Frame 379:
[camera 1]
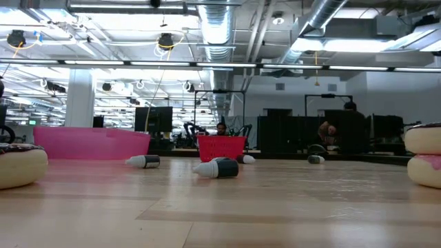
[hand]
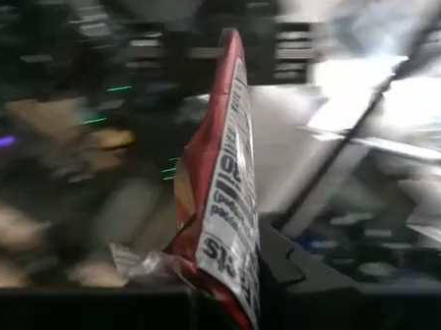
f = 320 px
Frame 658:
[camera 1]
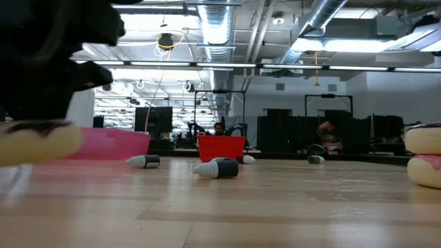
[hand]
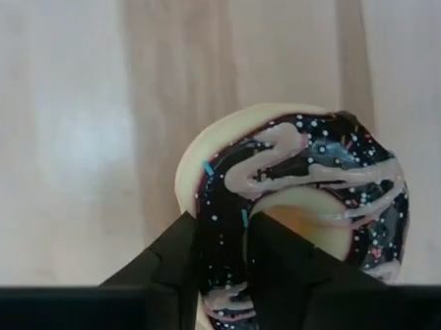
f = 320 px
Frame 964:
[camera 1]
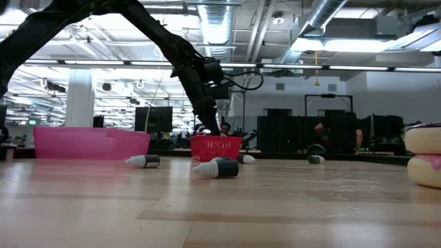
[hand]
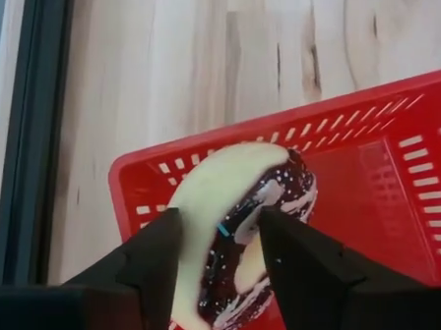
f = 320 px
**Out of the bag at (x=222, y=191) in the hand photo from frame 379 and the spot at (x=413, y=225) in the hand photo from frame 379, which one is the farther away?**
the spot at (x=413, y=225) in the hand photo from frame 379

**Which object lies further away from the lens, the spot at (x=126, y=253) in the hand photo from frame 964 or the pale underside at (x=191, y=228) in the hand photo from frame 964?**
the pale underside at (x=191, y=228) in the hand photo from frame 964

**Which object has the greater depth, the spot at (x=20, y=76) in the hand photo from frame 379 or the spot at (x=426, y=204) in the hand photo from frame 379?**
the spot at (x=20, y=76) in the hand photo from frame 379

